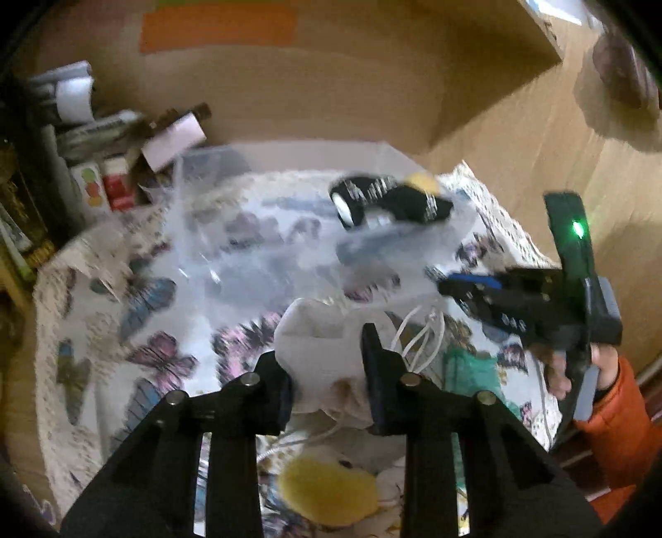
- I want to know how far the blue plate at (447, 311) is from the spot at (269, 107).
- Can't see any blue plate.
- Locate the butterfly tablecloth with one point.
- (166, 356)
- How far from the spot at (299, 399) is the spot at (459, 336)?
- ~17 cm.
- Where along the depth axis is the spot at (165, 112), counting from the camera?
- ~23 cm.
